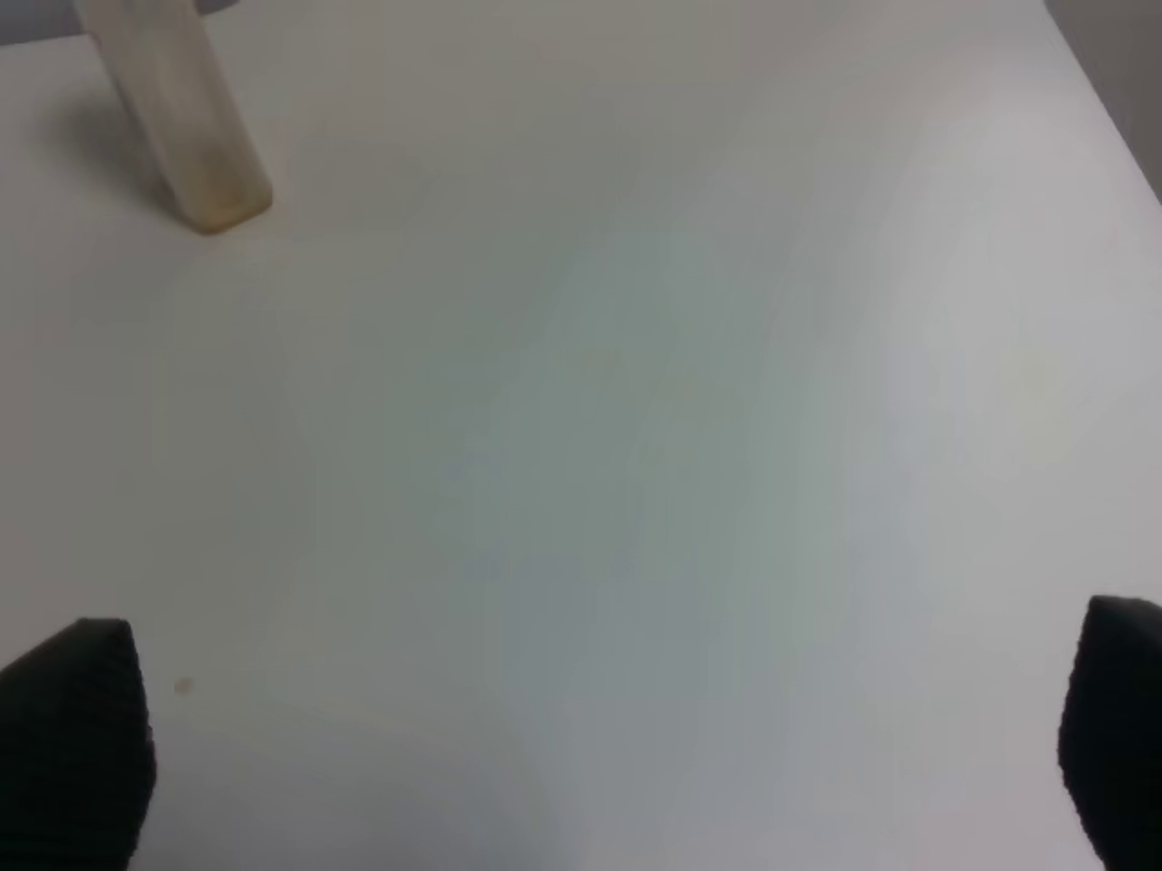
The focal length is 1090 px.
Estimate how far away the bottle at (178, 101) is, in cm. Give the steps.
Physical size ≈ 4.2 cm
Endpoints: (135, 123), (224, 78)
Apparent size = √((224 - 135)² + (123 - 78)²) = 100 px
Distance from the camera = focal length × physical size / apparent size = 1090 × 4.2 / 100 = 45.8 cm
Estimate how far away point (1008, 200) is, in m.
0.49
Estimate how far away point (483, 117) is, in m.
0.55
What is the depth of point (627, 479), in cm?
40.7
